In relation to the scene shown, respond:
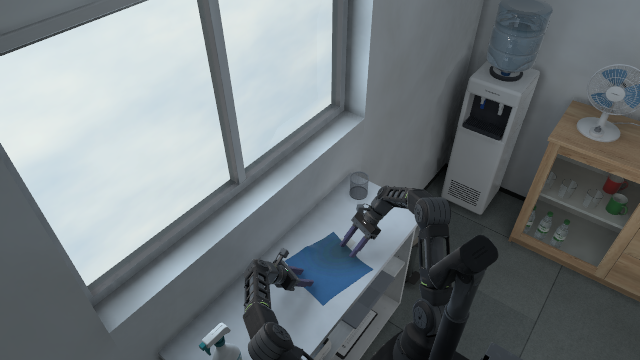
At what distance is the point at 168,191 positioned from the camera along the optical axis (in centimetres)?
552.0

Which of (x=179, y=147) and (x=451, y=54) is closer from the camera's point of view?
(x=451, y=54)

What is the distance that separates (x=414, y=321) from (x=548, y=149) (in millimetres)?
1525

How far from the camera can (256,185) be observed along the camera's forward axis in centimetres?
172.8

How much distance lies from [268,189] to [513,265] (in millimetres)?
1873

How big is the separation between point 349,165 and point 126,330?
1.164 m

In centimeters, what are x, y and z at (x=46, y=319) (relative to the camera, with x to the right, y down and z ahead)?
(-65.0, 33.1, 109.2)

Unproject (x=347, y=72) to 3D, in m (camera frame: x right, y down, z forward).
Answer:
(0.117, -0.458, 1.958)

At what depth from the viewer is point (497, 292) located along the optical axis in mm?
2716

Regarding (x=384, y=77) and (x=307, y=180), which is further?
(x=384, y=77)

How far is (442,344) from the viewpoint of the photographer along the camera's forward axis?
106.2cm

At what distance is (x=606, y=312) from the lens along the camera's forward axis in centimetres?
261.4

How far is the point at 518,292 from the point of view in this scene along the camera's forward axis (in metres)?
2.715

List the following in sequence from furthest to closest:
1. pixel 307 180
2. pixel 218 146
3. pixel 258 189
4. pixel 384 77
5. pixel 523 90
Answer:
pixel 218 146 → pixel 523 90 → pixel 384 77 → pixel 307 180 → pixel 258 189

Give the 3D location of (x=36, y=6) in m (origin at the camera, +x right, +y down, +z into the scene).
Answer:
(-0.481, -0.295, 0.780)

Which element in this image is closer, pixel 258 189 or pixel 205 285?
pixel 205 285

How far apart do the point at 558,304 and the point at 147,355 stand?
2268 mm

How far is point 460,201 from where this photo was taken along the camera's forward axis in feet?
10.455

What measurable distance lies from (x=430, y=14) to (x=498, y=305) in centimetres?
166.0

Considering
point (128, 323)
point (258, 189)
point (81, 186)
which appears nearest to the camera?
point (128, 323)

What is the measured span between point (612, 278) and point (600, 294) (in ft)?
0.402

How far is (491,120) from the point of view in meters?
2.816

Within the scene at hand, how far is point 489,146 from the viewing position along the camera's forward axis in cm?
279.9
